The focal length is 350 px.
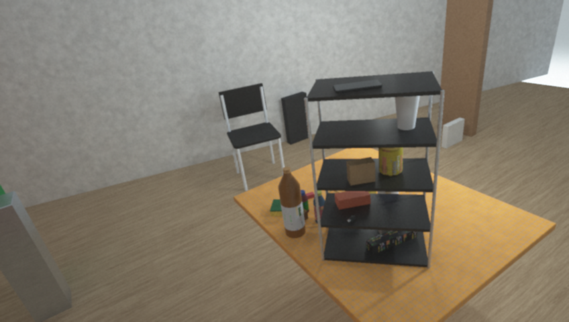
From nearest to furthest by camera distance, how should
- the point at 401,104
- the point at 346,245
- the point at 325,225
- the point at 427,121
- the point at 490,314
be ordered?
the point at 401,104, the point at 427,121, the point at 325,225, the point at 346,245, the point at 490,314

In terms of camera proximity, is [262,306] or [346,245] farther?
[262,306]

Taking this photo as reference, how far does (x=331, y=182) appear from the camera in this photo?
119.0 cm

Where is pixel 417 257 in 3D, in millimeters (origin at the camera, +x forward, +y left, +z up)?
(1253, -479, -348)

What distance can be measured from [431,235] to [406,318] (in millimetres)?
277

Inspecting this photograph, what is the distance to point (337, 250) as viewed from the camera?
1338 millimetres

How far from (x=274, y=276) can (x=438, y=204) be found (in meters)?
1.154

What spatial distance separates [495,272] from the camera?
116.2 centimetres

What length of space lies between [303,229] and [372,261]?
1.043 ft

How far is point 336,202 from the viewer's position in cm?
133.0

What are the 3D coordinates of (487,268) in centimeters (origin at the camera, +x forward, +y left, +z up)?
(118.1, -69.2, -36.7)

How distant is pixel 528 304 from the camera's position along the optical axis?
1.811m

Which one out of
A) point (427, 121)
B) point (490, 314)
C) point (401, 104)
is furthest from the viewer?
point (490, 314)

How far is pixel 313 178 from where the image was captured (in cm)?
114.9

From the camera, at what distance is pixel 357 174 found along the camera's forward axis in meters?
1.137

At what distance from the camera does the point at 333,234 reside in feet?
4.671

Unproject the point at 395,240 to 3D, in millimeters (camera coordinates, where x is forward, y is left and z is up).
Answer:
(1309, -420, -300)

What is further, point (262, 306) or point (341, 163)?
point (262, 306)

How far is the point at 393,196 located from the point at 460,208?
373mm

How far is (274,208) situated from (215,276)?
3.153ft

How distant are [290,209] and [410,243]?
0.474 m

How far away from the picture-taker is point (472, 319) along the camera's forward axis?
177.8cm
